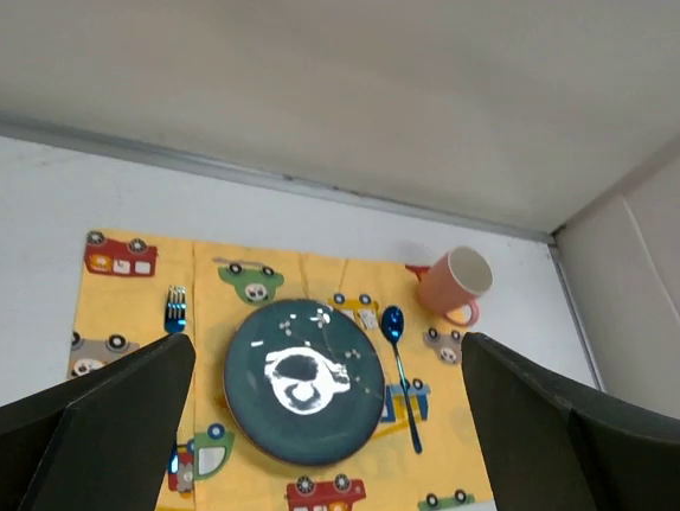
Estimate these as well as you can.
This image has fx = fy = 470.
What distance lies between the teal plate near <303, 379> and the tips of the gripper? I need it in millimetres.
Distance from the claw tips to the teal plate near <303, 379> is estimated at 445 mm.
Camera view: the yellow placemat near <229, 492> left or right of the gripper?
To grasp the yellow placemat near <229, 492>, the jaws have to slide left.
